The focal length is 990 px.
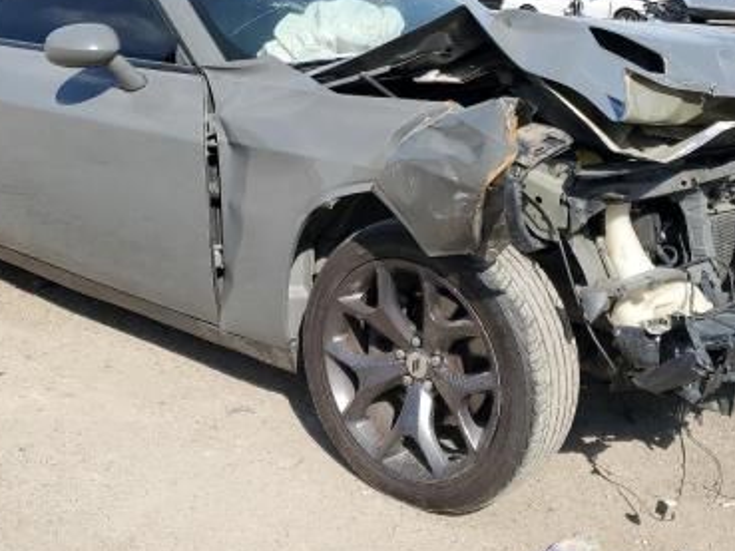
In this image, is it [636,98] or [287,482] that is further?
[287,482]

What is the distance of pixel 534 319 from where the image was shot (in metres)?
2.58

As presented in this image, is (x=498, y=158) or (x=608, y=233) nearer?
(x=498, y=158)

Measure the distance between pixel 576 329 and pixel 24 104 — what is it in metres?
2.15

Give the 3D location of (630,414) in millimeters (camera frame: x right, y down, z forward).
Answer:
(923, 488, 3475)

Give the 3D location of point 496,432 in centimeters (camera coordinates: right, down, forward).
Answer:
(35, 42, 269)

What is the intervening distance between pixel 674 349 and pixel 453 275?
2.01 ft

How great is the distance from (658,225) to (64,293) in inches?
113

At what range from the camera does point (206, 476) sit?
10.3 ft

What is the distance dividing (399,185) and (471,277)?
312mm

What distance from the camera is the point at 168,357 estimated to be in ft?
13.0

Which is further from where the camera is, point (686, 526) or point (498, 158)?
point (686, 526)

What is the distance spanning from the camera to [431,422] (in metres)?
2.88

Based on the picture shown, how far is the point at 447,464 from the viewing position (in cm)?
284

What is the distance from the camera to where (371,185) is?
8.80ft

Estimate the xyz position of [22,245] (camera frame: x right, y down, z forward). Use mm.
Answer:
(-1343, -120, 3953)

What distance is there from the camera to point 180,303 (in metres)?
3.36

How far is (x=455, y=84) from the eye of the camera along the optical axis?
3436mm

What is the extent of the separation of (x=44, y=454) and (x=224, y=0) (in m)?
1.61

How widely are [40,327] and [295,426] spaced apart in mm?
1473

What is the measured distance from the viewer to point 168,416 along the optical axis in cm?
351
